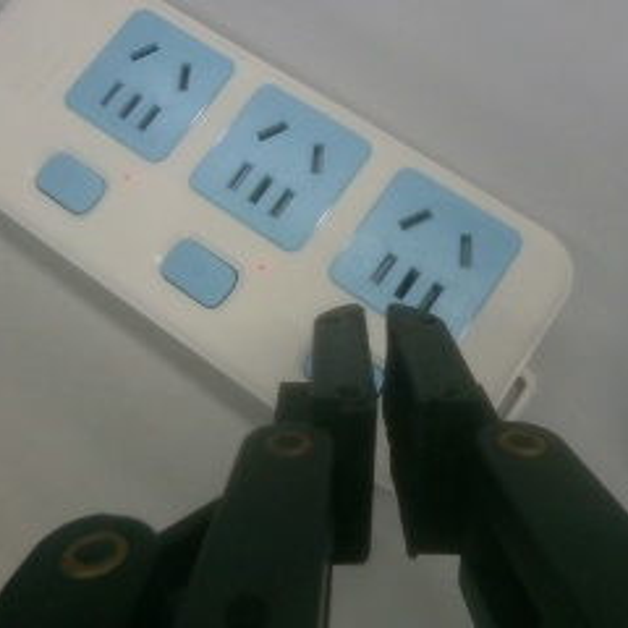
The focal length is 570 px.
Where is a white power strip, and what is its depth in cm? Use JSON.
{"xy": [244, 210], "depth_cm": 13.8}
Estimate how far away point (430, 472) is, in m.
0.076
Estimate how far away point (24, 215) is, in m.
0.142
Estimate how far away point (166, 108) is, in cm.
14.5
